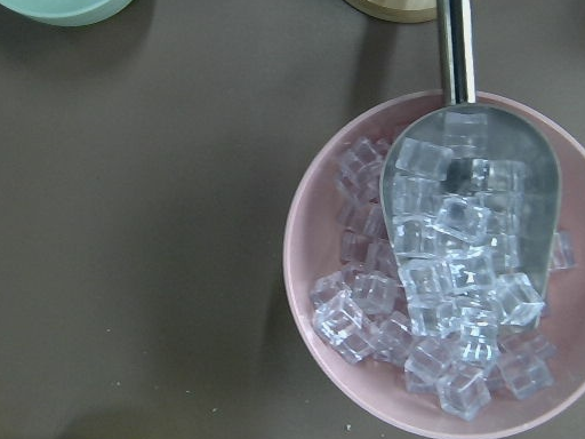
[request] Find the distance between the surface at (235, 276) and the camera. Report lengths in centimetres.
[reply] Approximately 39.9 centimetres
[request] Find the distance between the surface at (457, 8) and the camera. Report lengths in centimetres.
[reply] Approximately 28.5 centimetres
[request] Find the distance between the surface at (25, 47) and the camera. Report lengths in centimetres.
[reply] Approximately 41.1 centimetres
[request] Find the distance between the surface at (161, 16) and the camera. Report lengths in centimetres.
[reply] Approximately 41.3 centimetres
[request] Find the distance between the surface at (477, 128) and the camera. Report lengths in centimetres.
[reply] Approximately 30.7 centimetres
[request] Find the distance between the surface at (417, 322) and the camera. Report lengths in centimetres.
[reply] Approximately 31.8 centimetres
